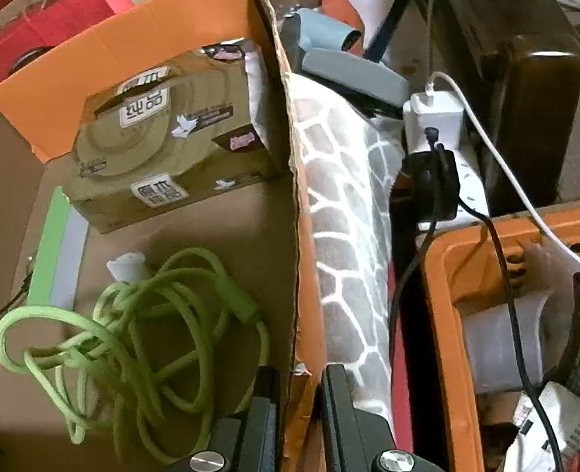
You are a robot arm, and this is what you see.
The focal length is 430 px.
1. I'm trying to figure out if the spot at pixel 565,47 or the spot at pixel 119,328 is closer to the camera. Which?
The spot at pixel 119,328.
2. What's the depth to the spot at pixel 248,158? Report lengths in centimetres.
About 23.6 cm.
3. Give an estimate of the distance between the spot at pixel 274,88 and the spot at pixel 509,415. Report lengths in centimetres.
About 23.8 cm.
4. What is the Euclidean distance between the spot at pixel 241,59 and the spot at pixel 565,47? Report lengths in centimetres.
About 25.1 cm.
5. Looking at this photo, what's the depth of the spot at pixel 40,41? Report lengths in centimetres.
About 51.4 cm.
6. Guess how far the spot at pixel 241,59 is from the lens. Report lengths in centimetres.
About 24.9 cm.
